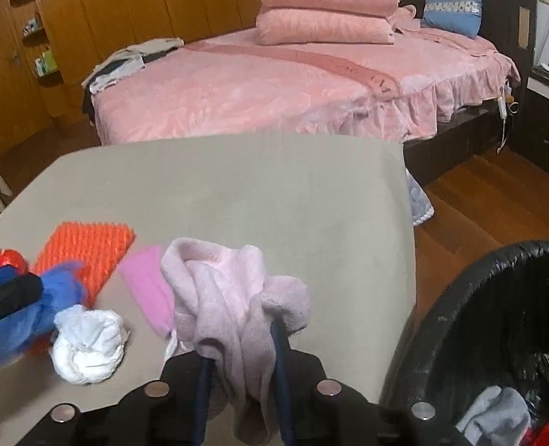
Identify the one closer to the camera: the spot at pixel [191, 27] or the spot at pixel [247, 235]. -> the spot at pixel [247, 235]
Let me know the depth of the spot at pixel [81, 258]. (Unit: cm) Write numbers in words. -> twenty-five centimetres
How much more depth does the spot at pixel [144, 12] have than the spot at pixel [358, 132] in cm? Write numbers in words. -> one hundred fifty-nine centimetres
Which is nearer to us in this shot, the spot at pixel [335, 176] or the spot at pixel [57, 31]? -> the spot at pixel [335, 176]
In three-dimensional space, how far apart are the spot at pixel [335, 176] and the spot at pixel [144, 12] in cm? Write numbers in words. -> three hundred sixteen centimetres
